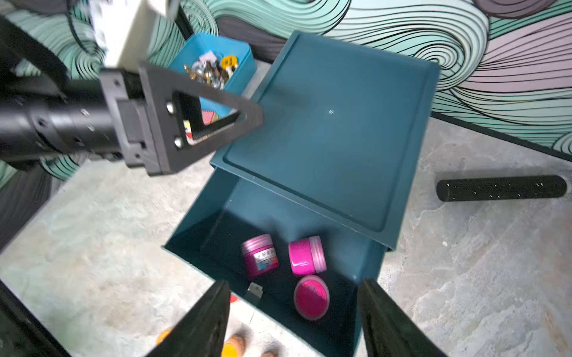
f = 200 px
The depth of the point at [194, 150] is 14.9 centimeters.
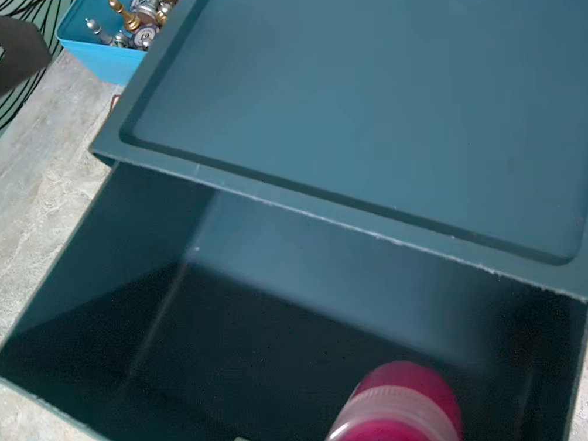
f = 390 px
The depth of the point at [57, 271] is 17.2 centimeters.
